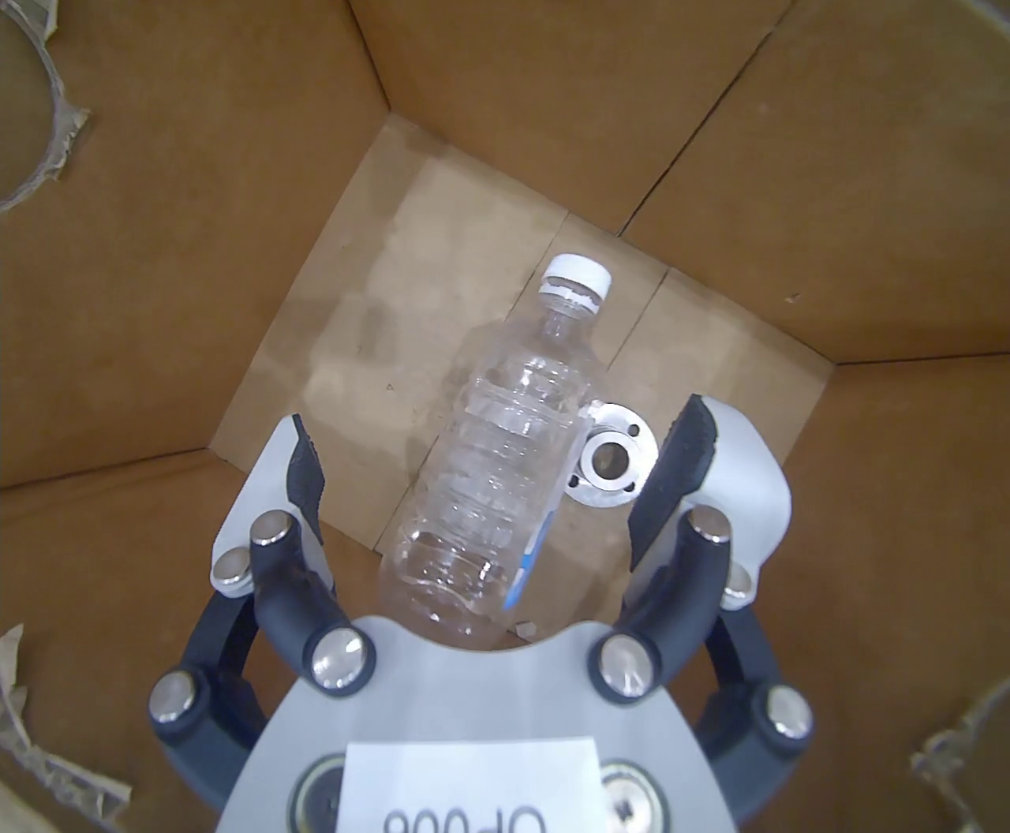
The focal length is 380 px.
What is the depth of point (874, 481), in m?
0.147
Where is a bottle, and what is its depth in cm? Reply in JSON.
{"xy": [475, 519], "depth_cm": 16.1}
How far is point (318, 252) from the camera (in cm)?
20.9
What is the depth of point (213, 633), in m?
0.072
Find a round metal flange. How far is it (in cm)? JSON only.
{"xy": [619, 455], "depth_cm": 19.0}
